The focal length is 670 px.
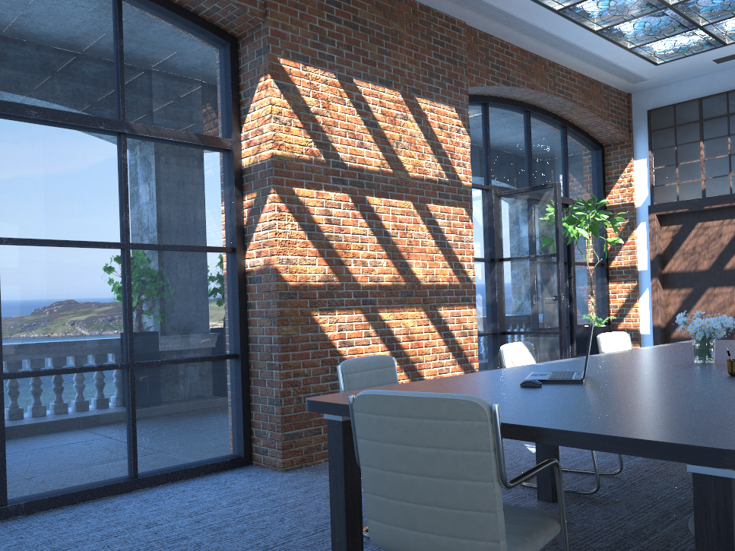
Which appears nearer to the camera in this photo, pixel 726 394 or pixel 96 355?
pixel 726 394

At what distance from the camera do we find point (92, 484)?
444cm

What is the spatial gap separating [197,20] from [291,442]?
3.25 metres

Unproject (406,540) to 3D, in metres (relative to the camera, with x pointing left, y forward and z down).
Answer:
(-0.13, 2.20, 0.88)

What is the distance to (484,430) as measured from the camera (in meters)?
2.01

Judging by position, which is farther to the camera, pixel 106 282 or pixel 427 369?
pixel 427 369

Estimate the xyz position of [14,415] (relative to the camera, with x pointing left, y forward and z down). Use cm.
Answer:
(220, 414, 87)

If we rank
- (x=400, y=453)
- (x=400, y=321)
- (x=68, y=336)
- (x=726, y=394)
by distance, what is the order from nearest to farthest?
(x=400, y=453)
(x=726, y=394)
(x=68, y=336)
(x=400, y=321)

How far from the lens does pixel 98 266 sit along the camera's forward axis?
457 centimetres

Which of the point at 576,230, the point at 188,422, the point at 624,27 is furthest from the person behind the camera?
the point at 576,230

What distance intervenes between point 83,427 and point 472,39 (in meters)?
5.13

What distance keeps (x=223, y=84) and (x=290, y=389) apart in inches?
96.3

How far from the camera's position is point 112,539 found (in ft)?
11.7

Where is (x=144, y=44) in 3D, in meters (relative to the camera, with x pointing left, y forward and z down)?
(1.61, 4.92, -1.66)

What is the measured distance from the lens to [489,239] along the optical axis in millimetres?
7677

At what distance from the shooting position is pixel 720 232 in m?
8.53

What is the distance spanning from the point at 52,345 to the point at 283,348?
157 cm

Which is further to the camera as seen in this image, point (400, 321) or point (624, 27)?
point (624, 27)

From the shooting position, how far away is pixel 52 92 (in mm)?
4445

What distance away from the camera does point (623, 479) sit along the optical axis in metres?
4.44

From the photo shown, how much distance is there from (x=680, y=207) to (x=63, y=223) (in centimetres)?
743

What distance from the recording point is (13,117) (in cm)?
427

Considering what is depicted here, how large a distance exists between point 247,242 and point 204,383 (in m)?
1.14
